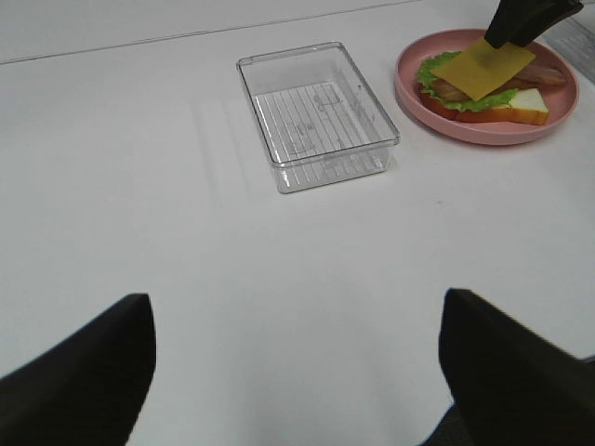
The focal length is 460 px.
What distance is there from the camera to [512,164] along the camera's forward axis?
0.495 m

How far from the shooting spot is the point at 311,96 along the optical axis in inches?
22.79

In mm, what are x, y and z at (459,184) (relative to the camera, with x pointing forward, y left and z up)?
(478, -170, 19)

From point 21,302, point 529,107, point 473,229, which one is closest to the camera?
point 21,302

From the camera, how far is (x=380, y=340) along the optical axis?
0.370m

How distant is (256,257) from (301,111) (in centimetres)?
21.6

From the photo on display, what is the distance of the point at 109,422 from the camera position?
0.308 feet

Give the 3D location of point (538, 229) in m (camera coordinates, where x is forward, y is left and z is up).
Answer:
(0.439, -0.230, -0.025)

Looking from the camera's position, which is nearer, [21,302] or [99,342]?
[99,342]

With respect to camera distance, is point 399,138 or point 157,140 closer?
point 399,138

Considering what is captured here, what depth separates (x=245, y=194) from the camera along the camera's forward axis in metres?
0.474

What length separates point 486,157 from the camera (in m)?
0.503

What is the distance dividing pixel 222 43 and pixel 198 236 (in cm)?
34.3

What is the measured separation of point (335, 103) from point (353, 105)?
2.6 centimetres

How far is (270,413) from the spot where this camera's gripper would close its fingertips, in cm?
24.7

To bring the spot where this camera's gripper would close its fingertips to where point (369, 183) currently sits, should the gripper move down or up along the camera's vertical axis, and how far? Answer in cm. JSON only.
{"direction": "up", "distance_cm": 5.2}

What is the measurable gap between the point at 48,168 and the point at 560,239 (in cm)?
52.4

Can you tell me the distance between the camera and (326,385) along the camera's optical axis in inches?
13.68

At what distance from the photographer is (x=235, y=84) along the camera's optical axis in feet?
1.959

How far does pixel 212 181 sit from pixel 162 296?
13.9cm

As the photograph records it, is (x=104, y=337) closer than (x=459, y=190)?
Yes

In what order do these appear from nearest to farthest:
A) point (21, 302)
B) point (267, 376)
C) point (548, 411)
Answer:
point (548, 411) → point (267, 376) → point (21, 302)

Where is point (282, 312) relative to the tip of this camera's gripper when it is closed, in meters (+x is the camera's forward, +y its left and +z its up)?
(0.266, 0.012, -0.061)

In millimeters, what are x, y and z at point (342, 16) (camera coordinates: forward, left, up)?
(705, -71, 285)

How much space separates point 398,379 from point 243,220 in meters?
0.202

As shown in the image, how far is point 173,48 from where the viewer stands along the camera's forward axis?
2.143 feet

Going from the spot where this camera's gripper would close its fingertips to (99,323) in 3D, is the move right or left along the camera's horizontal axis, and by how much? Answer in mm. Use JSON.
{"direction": "left", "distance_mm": 42}
